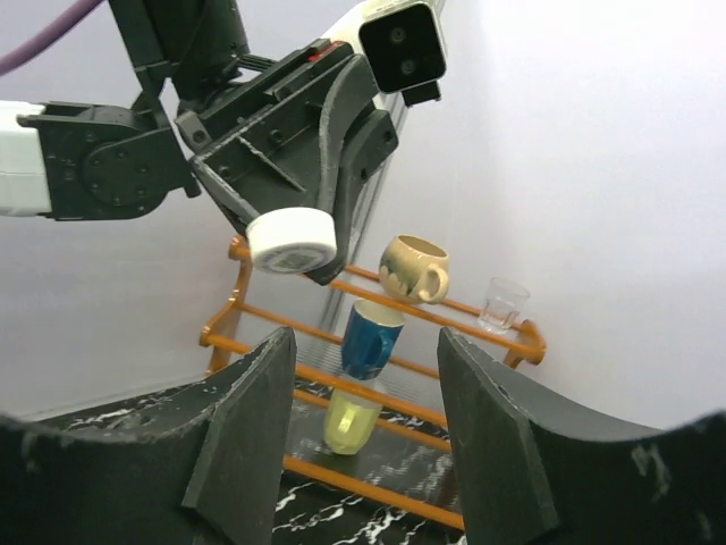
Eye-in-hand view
Input: Report the depth value at the blue mug at (363,334). Reply in plain English.
Output: The z-distance from the camera to the blue mug at (363,334) is 65cm.
Input: how far apart the blue mug at (363,334) and the spot at pixel (391,245)
Reply in plain English.
Output: The blue mug at (363,334) and the spot at pixel (391,245) are 14cm apart.
Input: Give an estimate of the distance between the spot at pixel (193,114) and the cream ceramic mug at (411,267). Reply in plain English.
Output: The estimated distance from the cream ceramic mug at (411,267) to the spot at pixel (193,114) is 46cm.
Input: Judging from the image, how far is the spot at pixel (404,481) from the spot at pixel (334,383)? Reply in plain English.
Output: The segment joining the spot at pixel (404,481) and the spot at pixel (334,383) has a length of 23cm.
Input: the spot at pixel (193,114) further from lens than the spot at pixel (684,419)
Output: nope
